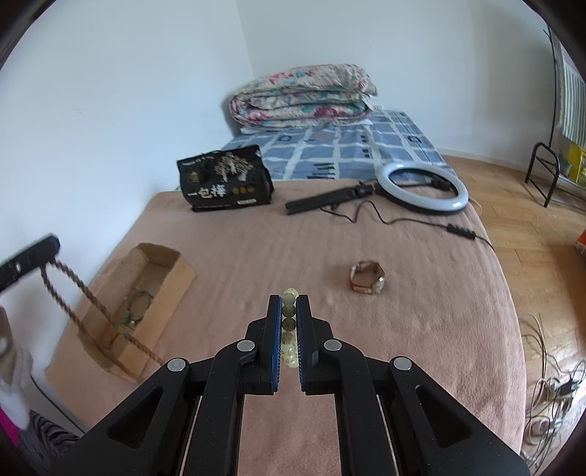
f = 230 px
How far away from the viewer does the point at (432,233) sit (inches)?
Depth: 15.2 inches.
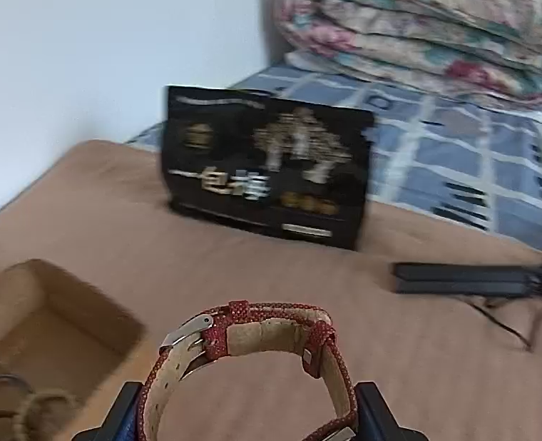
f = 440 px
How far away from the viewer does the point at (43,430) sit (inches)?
Depth: 10.8 inches.
